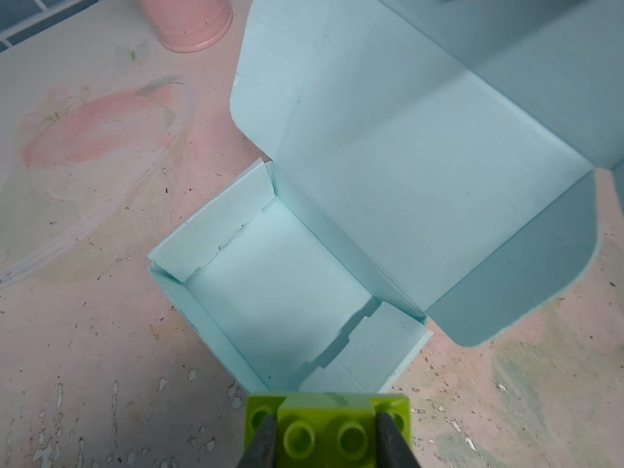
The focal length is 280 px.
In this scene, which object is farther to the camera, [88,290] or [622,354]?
[88,290]

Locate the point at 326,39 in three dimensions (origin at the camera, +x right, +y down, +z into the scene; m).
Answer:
(0.008, -0.097, 0.163)

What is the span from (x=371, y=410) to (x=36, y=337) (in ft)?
0.99

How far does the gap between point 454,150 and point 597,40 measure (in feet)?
0.17

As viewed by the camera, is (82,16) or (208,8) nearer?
(208,8)

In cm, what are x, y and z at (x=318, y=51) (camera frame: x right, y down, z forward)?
(0.4, -9.4, 16.8)

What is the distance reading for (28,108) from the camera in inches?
13.91

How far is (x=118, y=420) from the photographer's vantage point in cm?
20.7

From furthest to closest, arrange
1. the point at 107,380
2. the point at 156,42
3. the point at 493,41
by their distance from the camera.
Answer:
1. the point at 156,42
2. the point at 107,380
3. the point at 493,41

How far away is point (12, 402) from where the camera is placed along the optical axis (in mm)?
223

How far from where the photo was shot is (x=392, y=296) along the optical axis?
18.6 centimetres

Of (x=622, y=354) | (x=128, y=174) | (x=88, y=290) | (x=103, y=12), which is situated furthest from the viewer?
(x=103, y=12)

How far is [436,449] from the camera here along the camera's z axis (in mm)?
172

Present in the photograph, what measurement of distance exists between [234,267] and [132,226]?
0.371ft

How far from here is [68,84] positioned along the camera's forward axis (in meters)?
0.36

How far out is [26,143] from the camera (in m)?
0.33

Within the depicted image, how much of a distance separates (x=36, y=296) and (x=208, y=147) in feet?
0.64

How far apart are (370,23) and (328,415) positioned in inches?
6.29

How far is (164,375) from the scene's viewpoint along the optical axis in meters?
0.21

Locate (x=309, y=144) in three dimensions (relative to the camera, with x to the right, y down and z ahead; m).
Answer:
(-0.001, -0.053, 0.189)

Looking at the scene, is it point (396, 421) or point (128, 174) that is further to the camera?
point (128, 174)

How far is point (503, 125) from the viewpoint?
0.392ft

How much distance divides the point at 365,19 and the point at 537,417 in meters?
0.25
